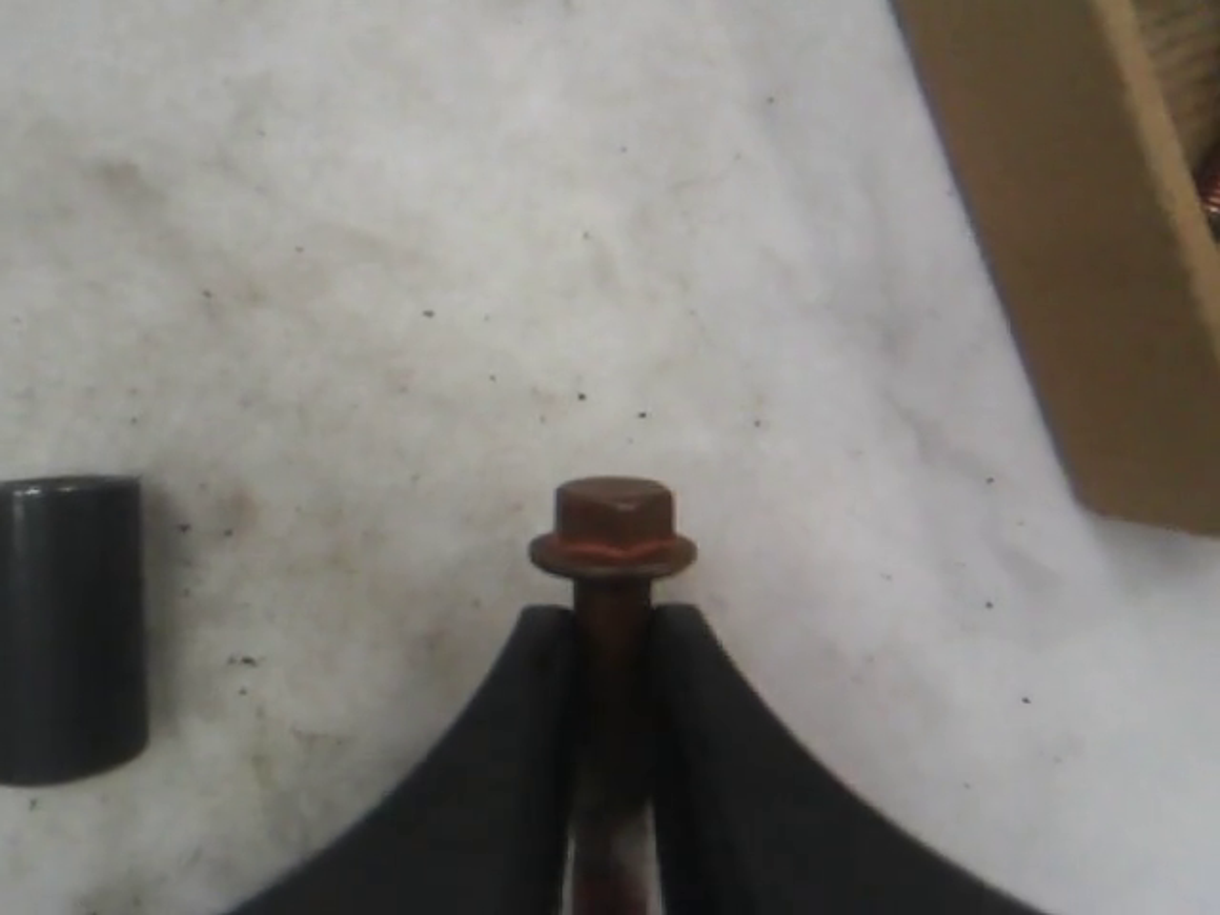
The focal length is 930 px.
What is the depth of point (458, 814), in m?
0.072
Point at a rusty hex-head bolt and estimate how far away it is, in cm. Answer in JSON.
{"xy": [610, 540], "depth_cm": 10.7}
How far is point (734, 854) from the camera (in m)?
0.067
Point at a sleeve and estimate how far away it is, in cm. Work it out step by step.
Location: (71, 626)
Edges: (74, 477), (74, 780)
Size in the image = 780 − 477 = 303 px
Physical size ≈ 3.4 cm
Distance from the camera = focal length × physical size ÷ size in the image = 930 × 3.4 ÷ 303 = 10.4 cm
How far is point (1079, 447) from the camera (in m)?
0.157
